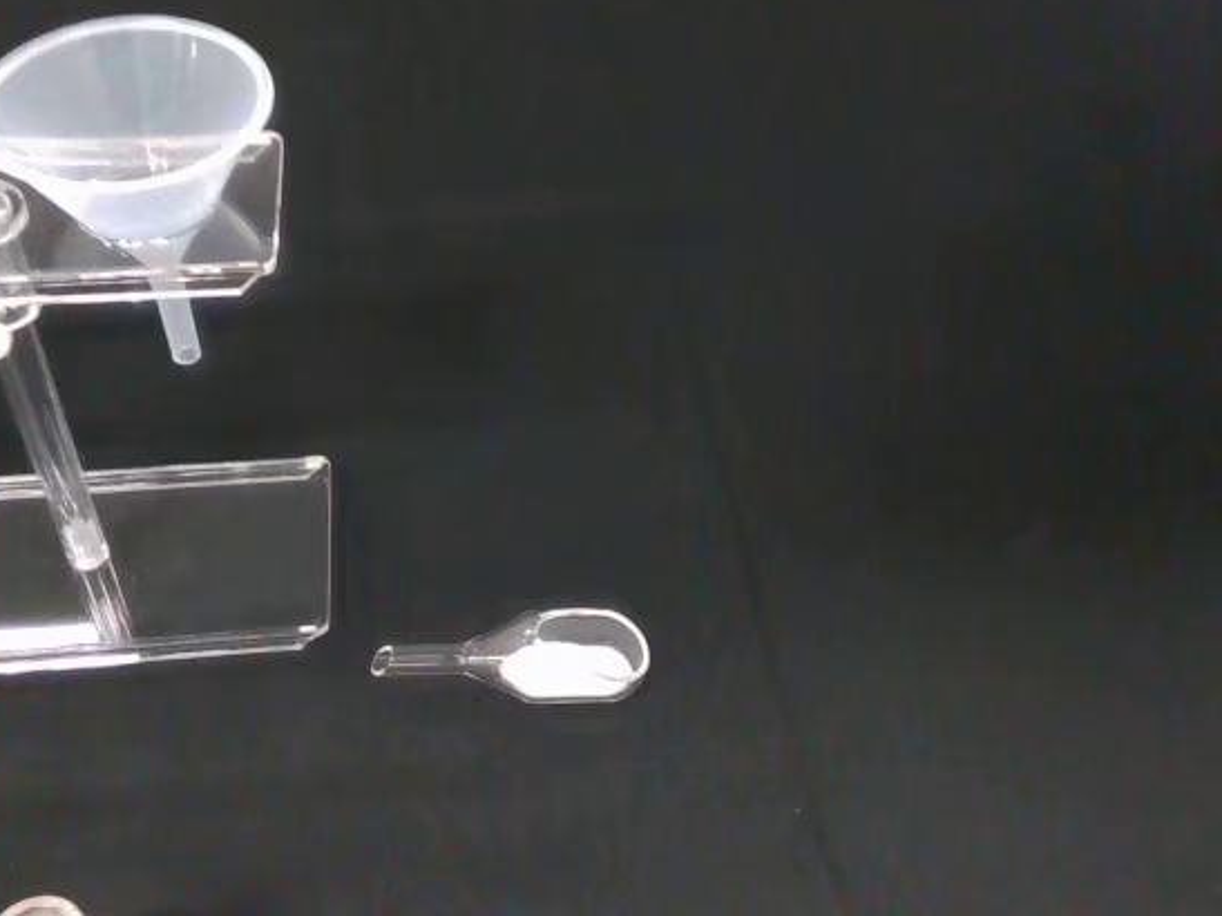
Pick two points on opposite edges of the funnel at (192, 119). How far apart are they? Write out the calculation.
Real size ≈ 7.7 cm
Edge pixels: (82, 225), (258, 57)
Apparent size = sqrt((258 - 82)^2 + (225 - 57)^2) = 243 px
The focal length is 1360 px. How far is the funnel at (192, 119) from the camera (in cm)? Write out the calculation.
Depth = focal length * real size / apparent size = 1360 * 7.7 / 243 = 43.1 cm
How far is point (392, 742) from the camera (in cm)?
51.1
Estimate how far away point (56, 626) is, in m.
0.55
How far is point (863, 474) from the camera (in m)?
0.61
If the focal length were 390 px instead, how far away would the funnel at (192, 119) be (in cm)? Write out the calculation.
Depth = focal length * real size / apparent size = 390 * 7.7 / 243 = 12.4 cm
